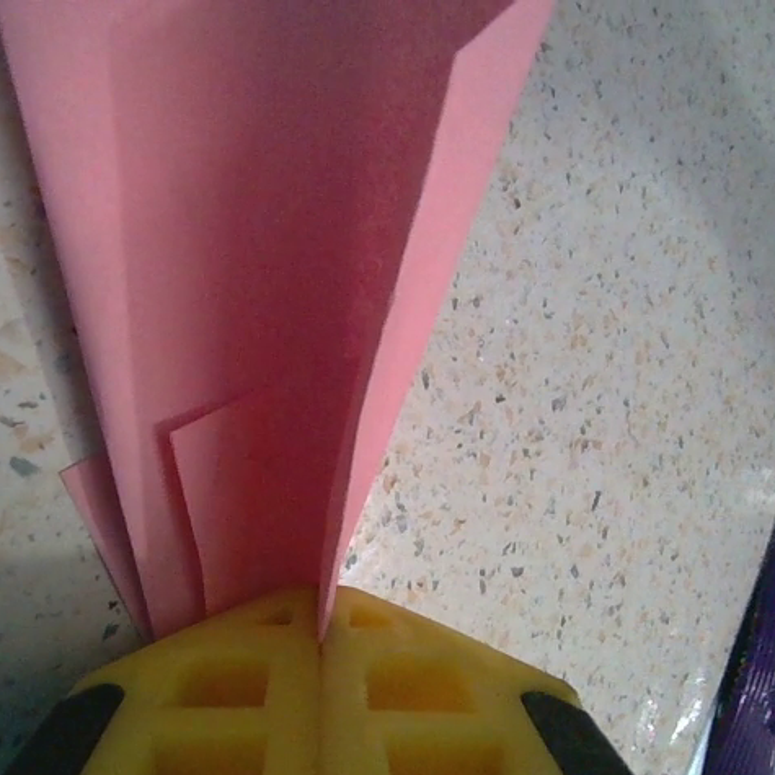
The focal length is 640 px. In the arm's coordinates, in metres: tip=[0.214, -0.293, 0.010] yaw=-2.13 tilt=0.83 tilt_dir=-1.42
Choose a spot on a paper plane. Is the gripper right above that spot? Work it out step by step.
Paper plane: pixel (278, 310)
Going straight down, the gripper lands at: (302, 617)
Offset right in the image ≈ -0.006 m
Offset up in the image ≈ 0.046 m
Image right, in the arm's axes = (cos(yaw), sin(yaw)) = (cos(-2.13), sin(-2.13)) = (-0.531, -0.848)
Image up, in the arm's axes = (-sin(yaw), cos(yaw)) = (0.848, -0.531)
Move = offset right · image right + offset up · image up = -0.006 · (-0.531, -0.848) + 0.046 · (0.848, -0.531) = (0.042, -0.019) m
Target = tip + move = (0.214, -0.293) + (0.042, -0.019) = (0.256, -0.312) m
Length of the move = √(0.042² + (-0.019)²) = 0.046 m
Lined up (within 0.02 m)? 0.046 ≥ 0.02, so no
